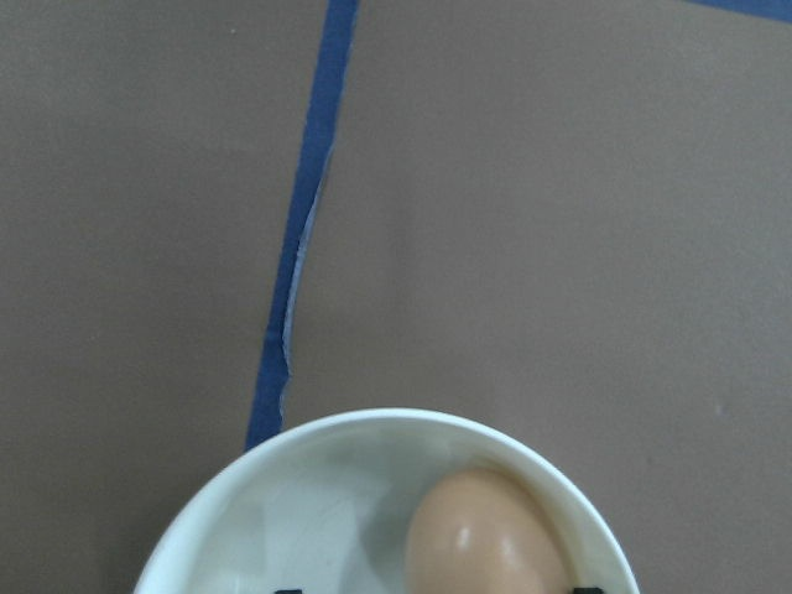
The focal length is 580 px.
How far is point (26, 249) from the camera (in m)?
0.175
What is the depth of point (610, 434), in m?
0.183
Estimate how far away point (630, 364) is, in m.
0.184
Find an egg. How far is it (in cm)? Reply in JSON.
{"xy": [479, 537], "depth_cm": 15.0}
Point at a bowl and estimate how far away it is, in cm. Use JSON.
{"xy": [309, 514], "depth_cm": 17.0}
